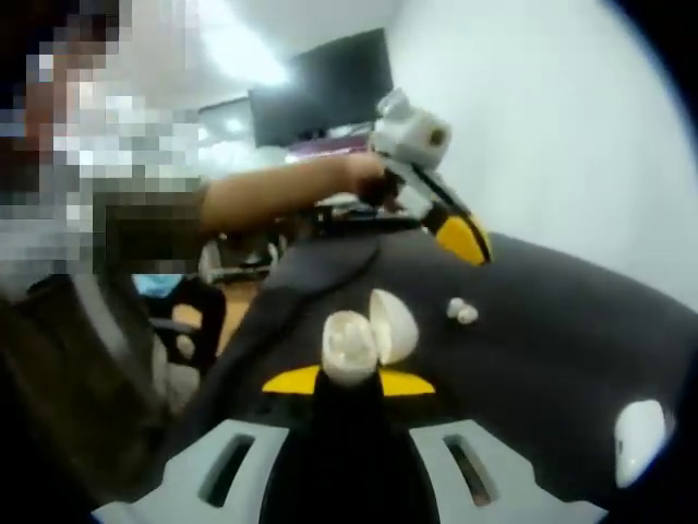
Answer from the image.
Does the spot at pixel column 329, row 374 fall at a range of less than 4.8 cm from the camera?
No
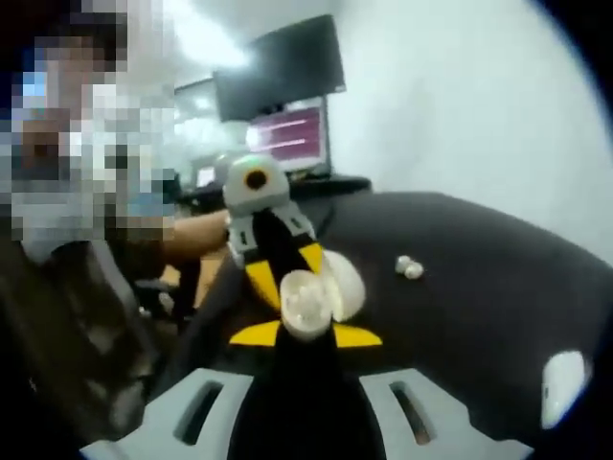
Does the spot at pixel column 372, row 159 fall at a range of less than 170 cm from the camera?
Yes
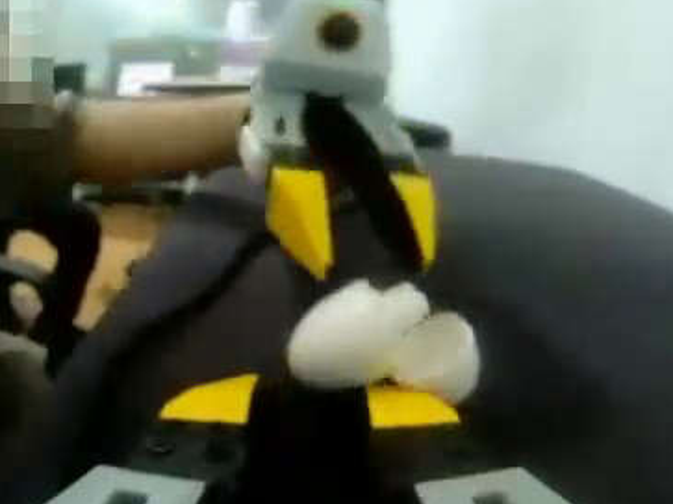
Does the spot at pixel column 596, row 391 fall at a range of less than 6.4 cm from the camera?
No
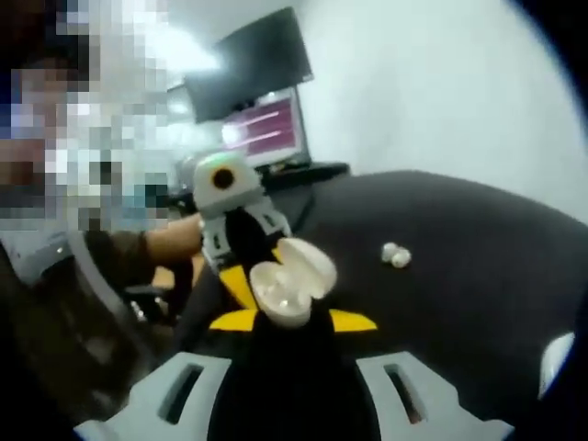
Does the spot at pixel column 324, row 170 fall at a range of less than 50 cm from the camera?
No
